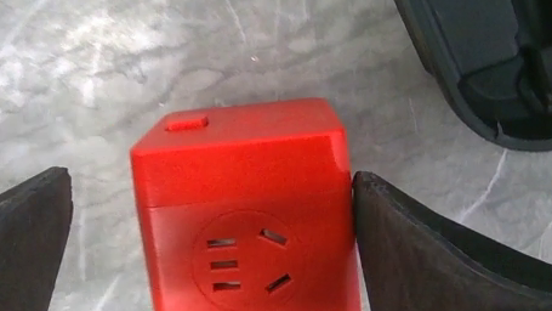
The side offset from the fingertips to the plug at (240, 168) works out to 0.8cm right.
